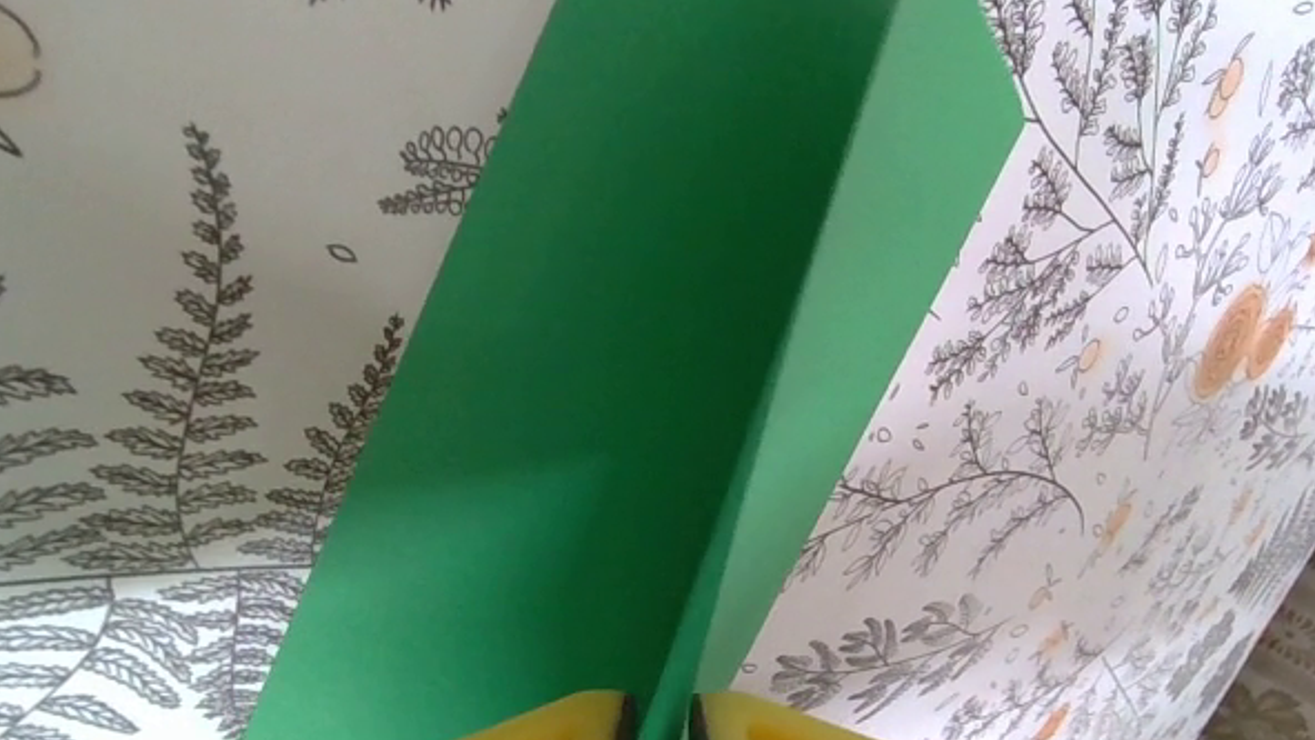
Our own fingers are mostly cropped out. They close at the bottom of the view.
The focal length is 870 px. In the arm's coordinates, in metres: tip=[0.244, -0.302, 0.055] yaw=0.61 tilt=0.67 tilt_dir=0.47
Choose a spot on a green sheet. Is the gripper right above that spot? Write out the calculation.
Green sheet: pixel (716, 225)
Spot straight below the gripper: (502, 562)
Gap right in the picture ≈ 0.036 m
Gap up in the picture ≈ 0.039 m
Picture right, in the arm's axes = (cos(yaw), sin(yaw)) = (cos(0.61), sin(0.61)) = (0.820, 0.573)
Picture up, in the arm's axes = (-sin(yaw), cos(yaw)) = (-0.573, 0.820)
Move = gap right · picture right + gap up · picture up = 0.036 · (0.820, 0.573) + 0.039 · (-0.573, 0.820) = (0.007, 0.053) m
Target = tip + move = (0.244, -0.302) + (0.007, 0.053) = (0.251, -0.249) m
Length of the move = √(0.007² + 0.053²) = 0.053 m
Lined up (within 0.02 m)? 0.053 ≥ 0.02, so no
